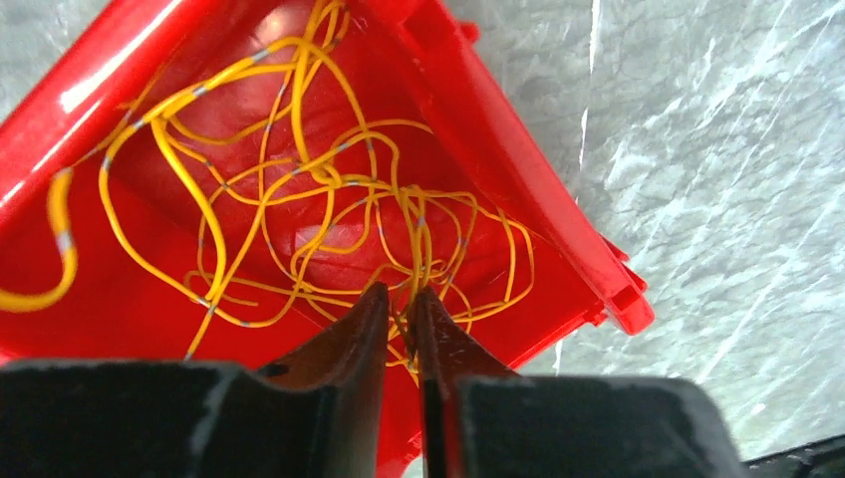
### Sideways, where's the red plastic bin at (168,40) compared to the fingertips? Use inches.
1.4 in to the left

